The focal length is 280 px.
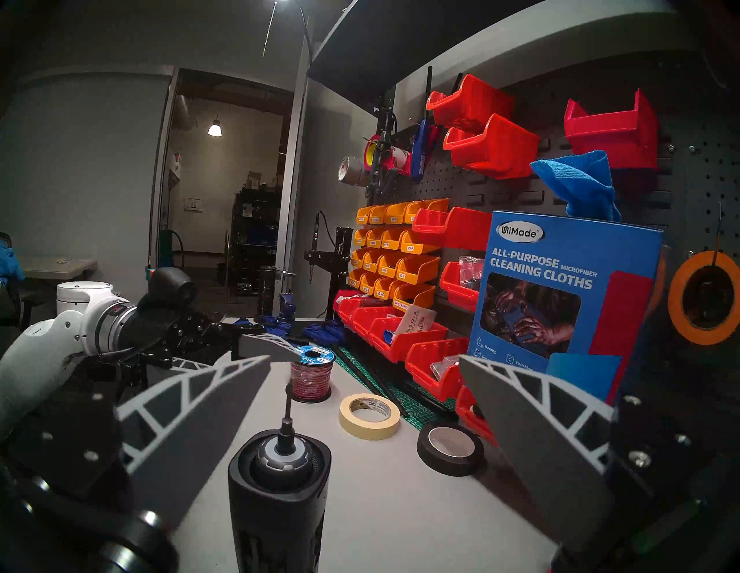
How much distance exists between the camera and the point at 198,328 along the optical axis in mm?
270

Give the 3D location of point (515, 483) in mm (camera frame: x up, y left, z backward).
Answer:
(-314, -237, -391)

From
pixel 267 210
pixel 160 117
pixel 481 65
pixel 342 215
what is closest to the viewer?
pixel 481 65

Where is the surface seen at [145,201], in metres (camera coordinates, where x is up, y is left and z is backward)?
(0.666, 1.759, -2.023)

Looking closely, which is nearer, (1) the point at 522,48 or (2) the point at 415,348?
(2) the point at 415,348

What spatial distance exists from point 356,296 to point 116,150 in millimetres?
2409

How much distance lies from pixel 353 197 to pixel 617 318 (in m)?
1.344

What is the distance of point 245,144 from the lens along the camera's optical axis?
14.767 feet

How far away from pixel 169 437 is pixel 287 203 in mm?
1585

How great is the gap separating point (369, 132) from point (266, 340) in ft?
4.468

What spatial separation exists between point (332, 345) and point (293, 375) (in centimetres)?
29.0

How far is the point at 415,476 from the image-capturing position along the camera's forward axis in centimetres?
39.9

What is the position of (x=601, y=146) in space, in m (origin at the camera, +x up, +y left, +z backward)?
(0.179, -0.305, -0.307)

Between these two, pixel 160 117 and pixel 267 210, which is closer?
pixel 160 117

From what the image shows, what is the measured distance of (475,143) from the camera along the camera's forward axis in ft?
1.432

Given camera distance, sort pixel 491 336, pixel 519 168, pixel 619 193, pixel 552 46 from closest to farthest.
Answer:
pixel 491 336 < pixel 619 193 < pixel 519 168 < pixel 552 46

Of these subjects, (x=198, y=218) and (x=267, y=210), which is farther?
(x=198, y=218)

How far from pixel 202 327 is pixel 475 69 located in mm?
980

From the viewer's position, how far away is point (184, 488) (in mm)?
62

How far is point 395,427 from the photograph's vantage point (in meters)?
0.495

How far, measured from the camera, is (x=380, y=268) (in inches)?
33.37

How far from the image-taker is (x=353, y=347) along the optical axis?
875 mm

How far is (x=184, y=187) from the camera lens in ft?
13.978
